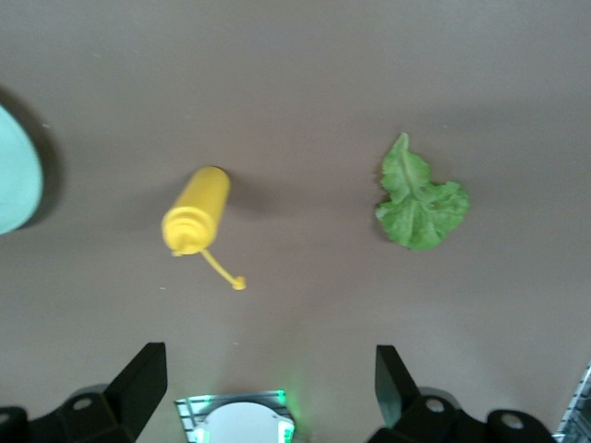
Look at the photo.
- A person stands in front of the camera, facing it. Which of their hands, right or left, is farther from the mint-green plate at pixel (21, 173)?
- left
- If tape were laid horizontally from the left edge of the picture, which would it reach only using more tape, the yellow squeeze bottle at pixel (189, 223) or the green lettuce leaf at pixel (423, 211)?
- the green lettuce leaf
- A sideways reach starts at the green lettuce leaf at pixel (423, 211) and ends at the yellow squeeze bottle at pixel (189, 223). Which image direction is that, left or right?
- left
